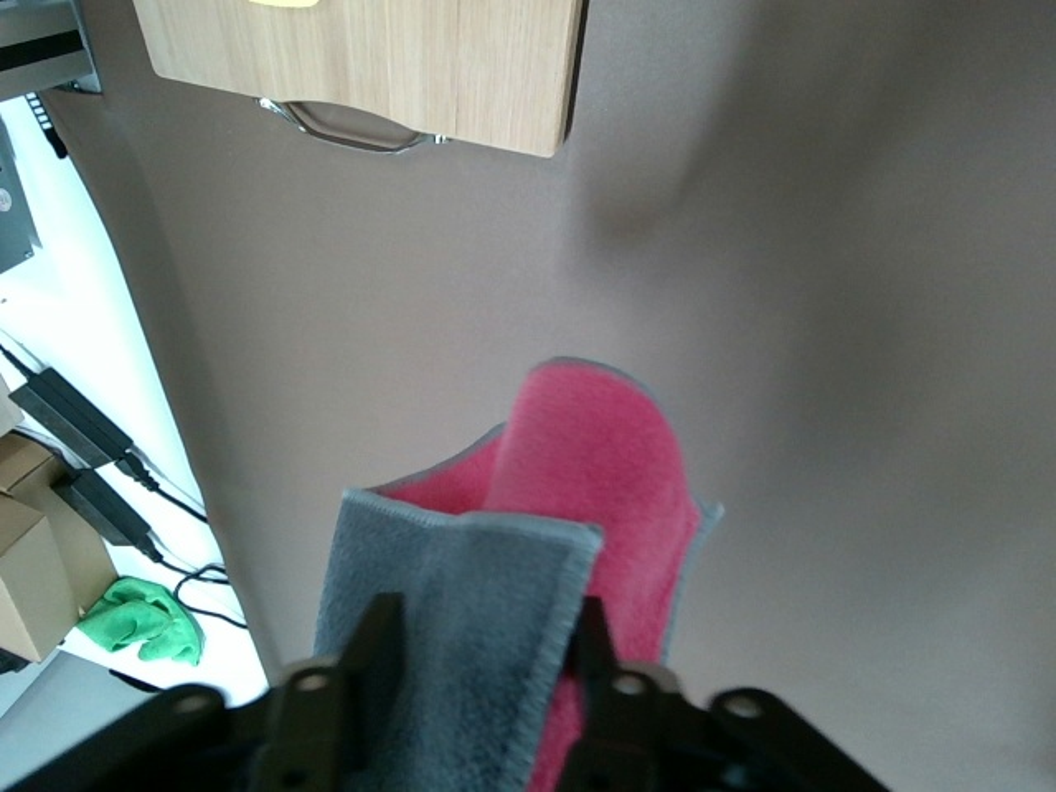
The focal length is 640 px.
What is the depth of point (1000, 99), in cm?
26.7
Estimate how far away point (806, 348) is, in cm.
36.6
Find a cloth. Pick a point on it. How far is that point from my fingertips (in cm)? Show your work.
Where the fingertips would meet: pixel (490, 631), depth ≈ 16.4 cm
Cloth: pixel (137, 609), depth ≈ 90.7 cm
Ahead = object depth − fingertip depth = 90.7 − 16.4 = 74.3 cm
Right of the fingertips ≈ -55.5 cm
Down from the fingertips ≈ 24.3 cm
Straight-line distance = √(ahead² + right² + down²) = √(74.3² + (-55.5)² + 24.3²) = 95.9 cm
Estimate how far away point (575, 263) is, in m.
0.375
